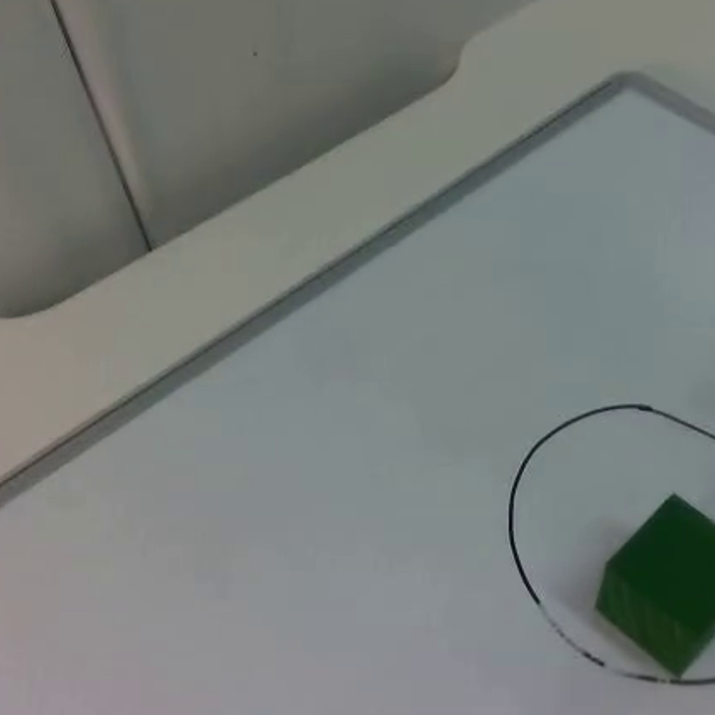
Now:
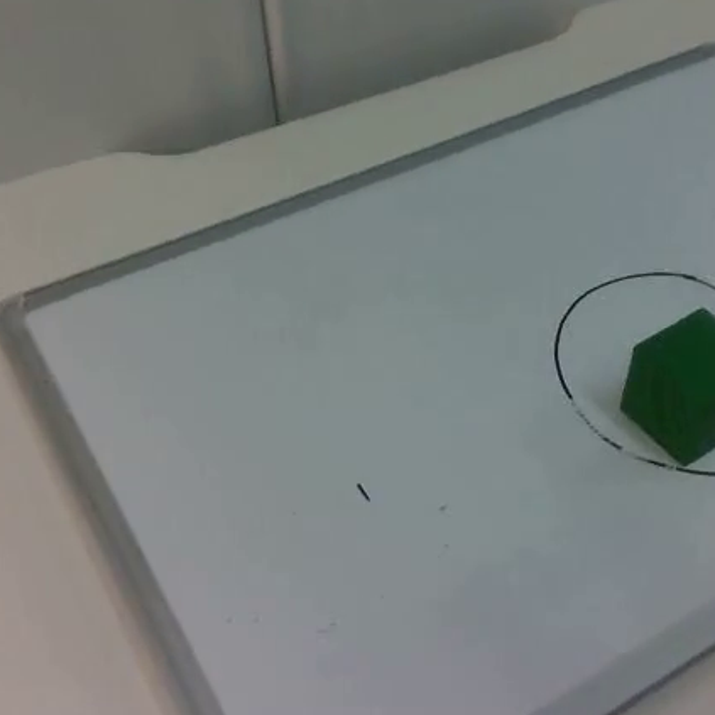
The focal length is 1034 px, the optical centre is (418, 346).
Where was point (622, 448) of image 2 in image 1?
[606, 665]
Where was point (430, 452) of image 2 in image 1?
[391, 710]
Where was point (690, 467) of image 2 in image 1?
[684, 677]
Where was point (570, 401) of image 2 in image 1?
[538, 606]
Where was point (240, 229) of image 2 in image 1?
[125, 418]
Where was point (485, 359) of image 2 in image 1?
[435, 561]
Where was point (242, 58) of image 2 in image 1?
[91, 187]
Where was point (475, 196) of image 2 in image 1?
[389, 327]
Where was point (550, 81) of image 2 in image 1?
[448, 147]
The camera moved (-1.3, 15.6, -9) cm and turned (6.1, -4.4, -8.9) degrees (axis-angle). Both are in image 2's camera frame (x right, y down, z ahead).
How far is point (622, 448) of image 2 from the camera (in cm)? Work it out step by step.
Match in image 1: (606, 665)
Lens distortion: small
Corrected for the turn = (606, 665) rotated by (-6.1, 4.4, 8.9) degrees = (635, 830)
Parallax in y = 830 - 448 = 382 px
Pixels from centre = 830 - 346 = 484 px
Depth = (focal length × move down - pixels from centre × move ahead) / parallax = (1034 × 15.6 - 484 × (-9)) / 382 = (16130.4 - (-4356)) / 382 = 20486.4 / 382 = 53.6 cm
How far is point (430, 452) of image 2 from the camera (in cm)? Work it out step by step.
Match in image 1: (391, 710)
Lens distortion: small
Corrected for the turn = (391, 710) rotated by (-6.1, 4.4, 8.9) degrees = (404, 835)
Parallax in y = 835 - 452 = 383 px
Pixels from centre = 835 - 346 = 489 px
Depth = (focal length × move down - pixels from centre × move ahead) / parallax = (1034 × 15.6 - 489 × (-9)) / 383 = (16130.4 - (-4401)) / 383 = 20531.4 / 383 = 53.6 cm
